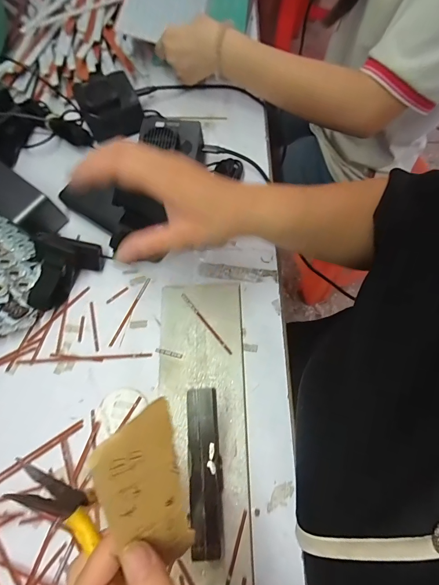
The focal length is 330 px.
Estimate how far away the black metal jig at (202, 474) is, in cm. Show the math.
Edge pixels: (203, 388), (208, 561)
True size ≈ 16.5 cm
Apparent size = sqrt((208 - 203)^2 + (561 - 388)^2) = 173 px
Distance from the camera = focal length * true size / apparent size = 330 * 16.5 / 173 = 31.5 cm
